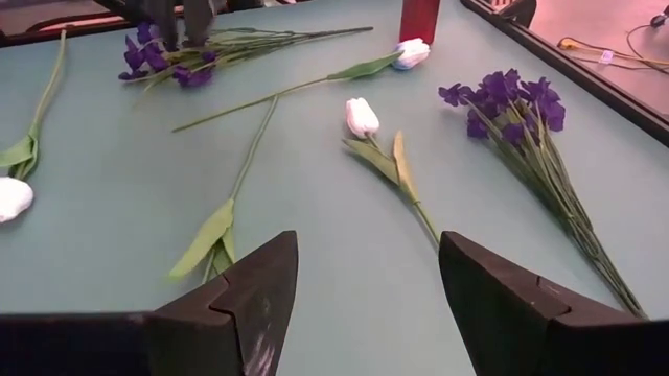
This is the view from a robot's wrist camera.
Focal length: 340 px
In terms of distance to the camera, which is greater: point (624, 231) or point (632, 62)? point (632, 62)
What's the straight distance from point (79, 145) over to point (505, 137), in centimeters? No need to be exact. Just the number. 45
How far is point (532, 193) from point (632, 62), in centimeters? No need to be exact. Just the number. 247
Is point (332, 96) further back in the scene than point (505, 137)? yes
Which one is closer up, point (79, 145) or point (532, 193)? point (532, 193)
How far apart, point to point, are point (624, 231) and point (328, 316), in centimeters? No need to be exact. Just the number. 25
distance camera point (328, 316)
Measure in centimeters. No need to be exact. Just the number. 24
